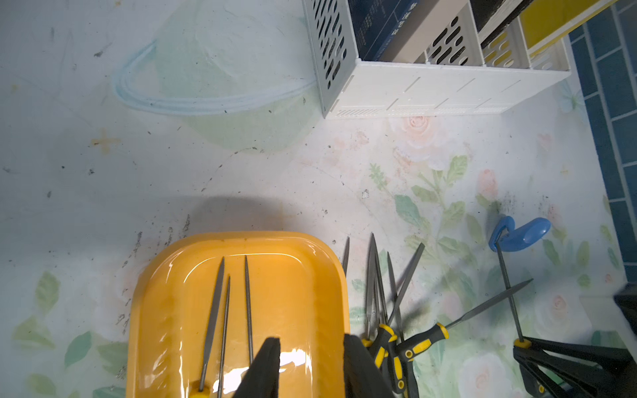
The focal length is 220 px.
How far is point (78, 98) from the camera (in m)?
0.22
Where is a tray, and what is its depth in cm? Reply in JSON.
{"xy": [297, 277], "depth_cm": 25.3}
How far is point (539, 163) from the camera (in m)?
0.40
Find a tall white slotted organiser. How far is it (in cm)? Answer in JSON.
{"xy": [463, 79], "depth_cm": 26.1}
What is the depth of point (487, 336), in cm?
32.2
